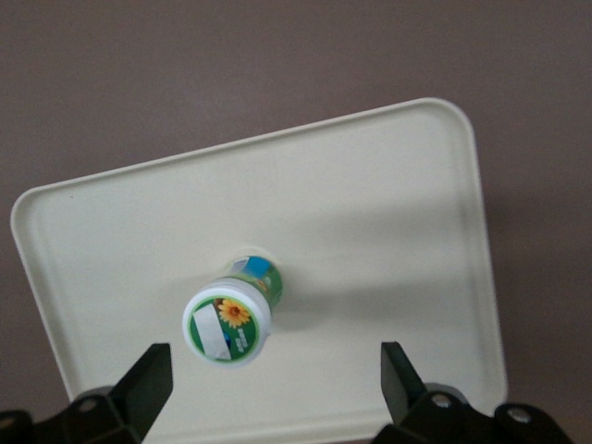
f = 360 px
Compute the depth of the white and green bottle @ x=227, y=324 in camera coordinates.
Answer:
0.225 m, roughly.
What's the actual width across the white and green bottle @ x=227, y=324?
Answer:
I'd estimate 0.050 m.
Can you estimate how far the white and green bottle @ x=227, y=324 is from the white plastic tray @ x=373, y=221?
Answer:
Roughly 0.138 m.
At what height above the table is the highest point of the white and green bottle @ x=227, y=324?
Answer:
It reaches 0.084 m.
